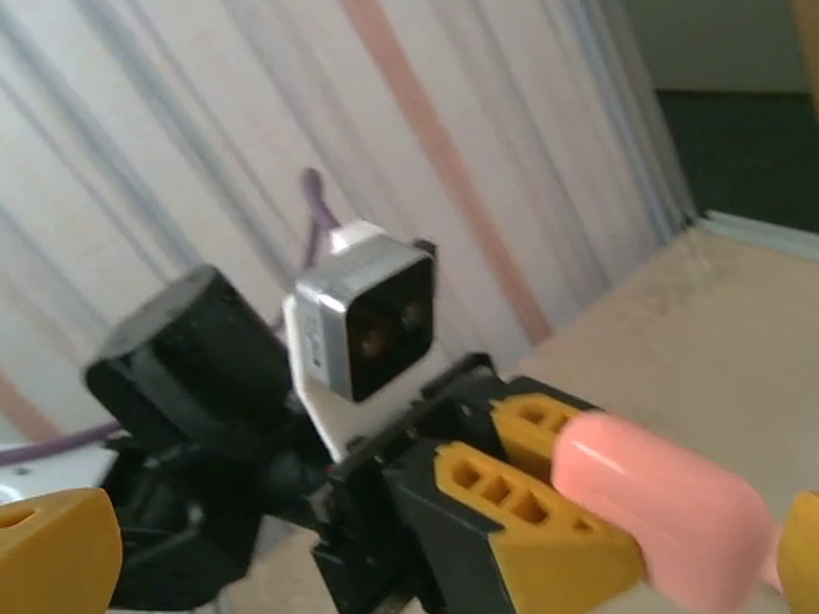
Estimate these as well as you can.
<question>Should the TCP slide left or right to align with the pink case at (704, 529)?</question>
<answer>right</answer>
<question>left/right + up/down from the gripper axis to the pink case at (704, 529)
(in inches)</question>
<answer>2.5 inches to the right / 2.1 inches down</answer>
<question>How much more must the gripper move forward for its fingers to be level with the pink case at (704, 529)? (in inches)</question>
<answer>1.9 inches</answer>
